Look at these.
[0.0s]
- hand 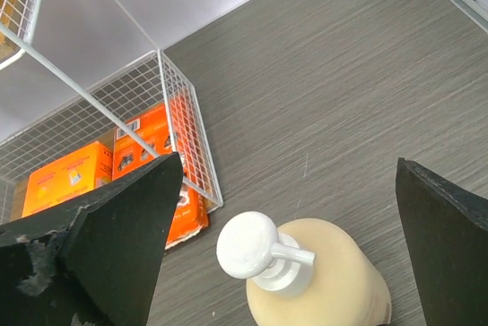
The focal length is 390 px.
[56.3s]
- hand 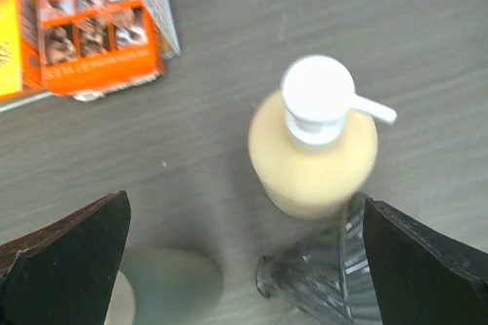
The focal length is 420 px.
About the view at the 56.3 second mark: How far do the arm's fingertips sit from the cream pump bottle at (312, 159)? about 8.9 cm
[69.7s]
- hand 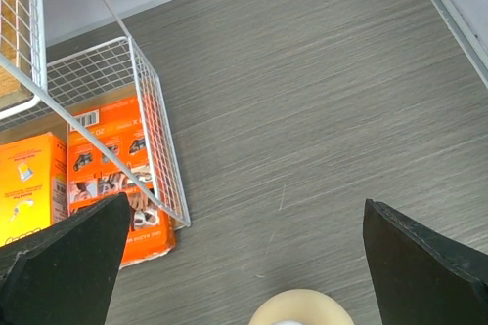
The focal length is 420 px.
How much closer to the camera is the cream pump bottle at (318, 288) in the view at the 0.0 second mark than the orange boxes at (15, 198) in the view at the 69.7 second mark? 21.4 cm
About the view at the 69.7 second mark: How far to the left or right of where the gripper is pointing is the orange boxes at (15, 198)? 23.6 cm left
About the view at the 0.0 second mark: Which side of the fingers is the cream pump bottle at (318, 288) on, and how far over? 1.7 cm right
